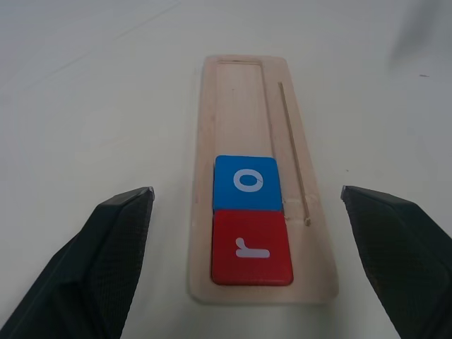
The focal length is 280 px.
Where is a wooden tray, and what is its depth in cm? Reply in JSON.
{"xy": [248, 113], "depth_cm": 16.7}
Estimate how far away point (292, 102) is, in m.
0.173
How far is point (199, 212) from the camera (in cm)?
12.4
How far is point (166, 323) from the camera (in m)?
0.097
